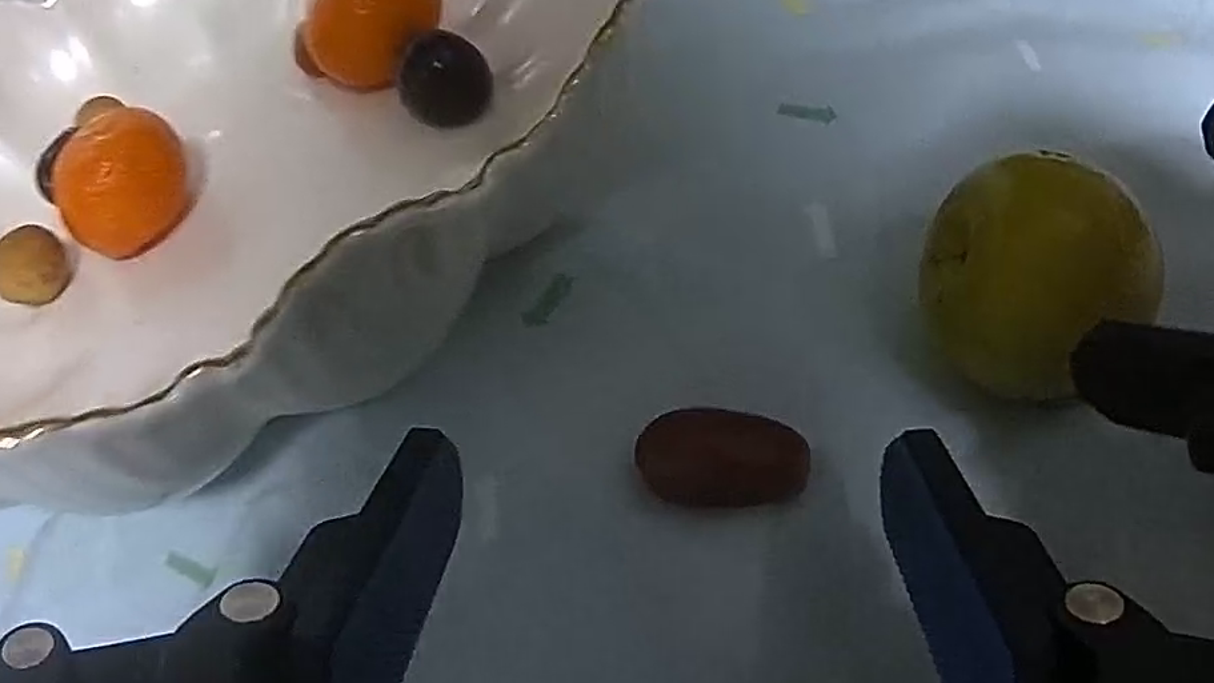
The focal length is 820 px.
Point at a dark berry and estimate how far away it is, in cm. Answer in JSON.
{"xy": [444, 80], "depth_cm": 21.8}
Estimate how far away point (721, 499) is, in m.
0.143
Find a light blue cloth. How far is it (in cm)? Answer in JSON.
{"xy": [681, 660], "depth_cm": 12.7}
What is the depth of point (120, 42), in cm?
26.5
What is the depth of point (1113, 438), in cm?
14.2
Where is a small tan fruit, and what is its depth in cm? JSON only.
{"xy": [31, 267], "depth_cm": 19.0}
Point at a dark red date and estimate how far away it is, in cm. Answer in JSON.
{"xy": [721, 460], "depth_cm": 14.2}
